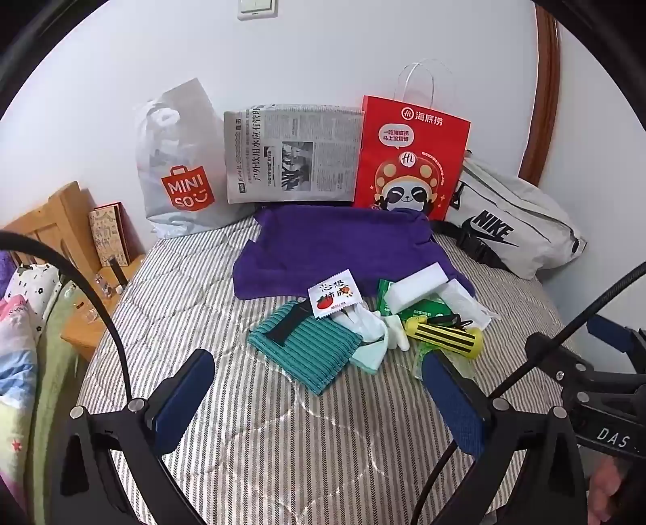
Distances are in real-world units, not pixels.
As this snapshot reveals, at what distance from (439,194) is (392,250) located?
0.191 metres

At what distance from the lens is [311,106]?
40.2 cm

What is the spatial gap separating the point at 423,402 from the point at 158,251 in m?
0.532

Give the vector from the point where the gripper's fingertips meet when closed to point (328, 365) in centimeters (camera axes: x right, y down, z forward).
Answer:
(1.0, 6.0, 13.6)

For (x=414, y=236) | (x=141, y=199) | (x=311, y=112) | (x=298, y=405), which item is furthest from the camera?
(x=141, y=199)

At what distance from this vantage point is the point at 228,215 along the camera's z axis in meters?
0.484

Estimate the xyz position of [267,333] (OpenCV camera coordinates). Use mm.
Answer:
(-63, 64, 292)

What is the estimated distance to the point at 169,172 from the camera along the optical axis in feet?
1.135

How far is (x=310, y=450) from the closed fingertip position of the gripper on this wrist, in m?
0.162

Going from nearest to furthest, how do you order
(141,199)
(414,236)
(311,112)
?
(311,112)
(414,236)
(141,199)

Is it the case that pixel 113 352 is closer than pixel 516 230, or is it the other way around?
pixel 113 352

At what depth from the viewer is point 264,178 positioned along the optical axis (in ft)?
1.486

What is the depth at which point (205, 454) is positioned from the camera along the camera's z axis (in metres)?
0.195

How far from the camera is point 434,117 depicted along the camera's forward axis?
0.378 m

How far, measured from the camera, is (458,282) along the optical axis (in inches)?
14.52

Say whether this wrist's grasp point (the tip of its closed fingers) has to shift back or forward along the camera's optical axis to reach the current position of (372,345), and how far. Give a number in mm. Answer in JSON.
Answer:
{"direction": "forward", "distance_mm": 144}

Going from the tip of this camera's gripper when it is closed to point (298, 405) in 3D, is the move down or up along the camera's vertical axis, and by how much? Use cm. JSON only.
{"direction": "down", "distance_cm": 10.3}

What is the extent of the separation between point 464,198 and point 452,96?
0.875ft

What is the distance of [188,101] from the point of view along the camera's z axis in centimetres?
26.3

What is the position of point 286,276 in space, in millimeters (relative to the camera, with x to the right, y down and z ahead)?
(-46, -5, 349)

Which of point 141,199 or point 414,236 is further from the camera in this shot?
point 141,199

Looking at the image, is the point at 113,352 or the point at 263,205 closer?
the point at 113,352

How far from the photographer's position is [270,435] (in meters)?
0.221

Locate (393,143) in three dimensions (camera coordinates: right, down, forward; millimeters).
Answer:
(150, -274, 428)

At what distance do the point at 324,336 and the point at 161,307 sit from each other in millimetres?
259

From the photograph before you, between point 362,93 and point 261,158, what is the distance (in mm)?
270

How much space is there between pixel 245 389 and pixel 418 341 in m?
0.235
